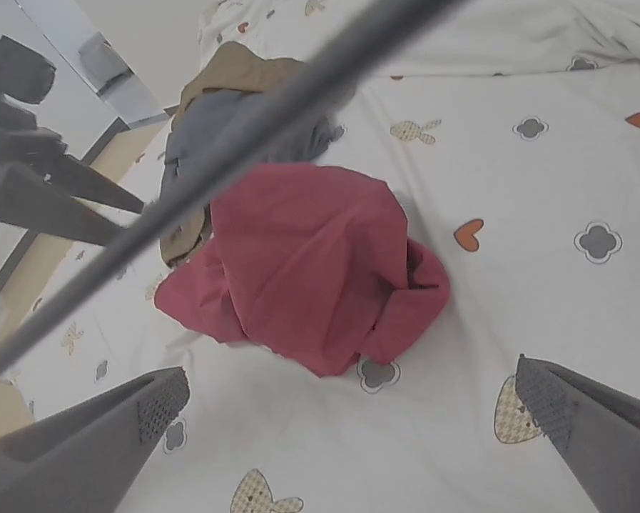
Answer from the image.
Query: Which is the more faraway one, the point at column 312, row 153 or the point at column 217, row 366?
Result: the point at column 312, row 153
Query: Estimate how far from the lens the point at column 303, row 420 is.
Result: about 38.7 cm
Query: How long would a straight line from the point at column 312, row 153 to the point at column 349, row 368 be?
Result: about 37.3 cm
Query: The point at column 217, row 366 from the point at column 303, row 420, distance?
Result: about 15.2 cm
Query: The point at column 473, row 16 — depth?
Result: about 50.8 cm
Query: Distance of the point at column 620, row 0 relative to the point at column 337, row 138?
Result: about 52.1 cm
